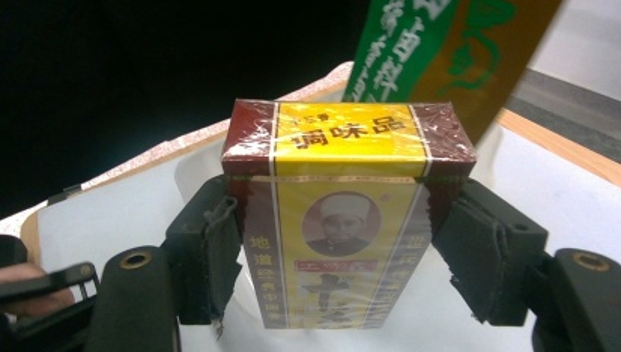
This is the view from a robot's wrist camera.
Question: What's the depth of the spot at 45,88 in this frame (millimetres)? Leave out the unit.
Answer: 910

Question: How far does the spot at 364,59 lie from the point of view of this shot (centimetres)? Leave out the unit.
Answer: 24.9

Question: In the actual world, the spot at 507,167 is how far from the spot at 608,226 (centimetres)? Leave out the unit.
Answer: 9.5

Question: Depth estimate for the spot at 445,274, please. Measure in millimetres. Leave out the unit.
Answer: 268

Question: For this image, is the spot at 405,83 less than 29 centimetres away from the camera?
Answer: yes

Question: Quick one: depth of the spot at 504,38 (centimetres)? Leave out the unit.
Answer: 13.6

